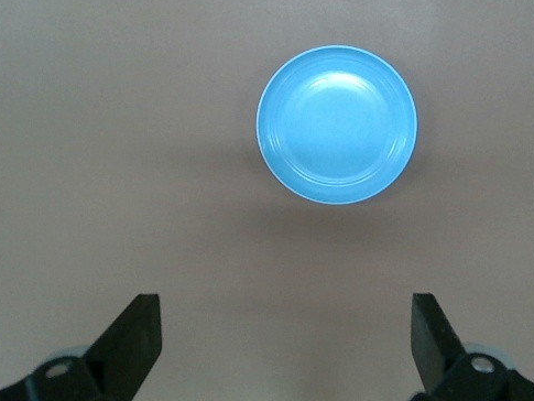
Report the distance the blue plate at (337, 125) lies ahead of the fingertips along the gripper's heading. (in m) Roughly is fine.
Measured along the approach axis, the fingertips are short of the blue plate at (337, 125) by 0.38 m.
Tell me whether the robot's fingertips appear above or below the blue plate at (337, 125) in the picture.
The robot's fingertips appear below the blue plate at (337, 125) in the picture.
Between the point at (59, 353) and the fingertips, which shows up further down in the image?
In the image, the point at (59, 353) appears further down.
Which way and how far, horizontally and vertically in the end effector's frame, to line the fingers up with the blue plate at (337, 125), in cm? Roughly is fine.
In the end effector's frame, pointing the fingers straight at the blue plate at (337, 125) calls for a shift of 4 cm right and 5 cm up.
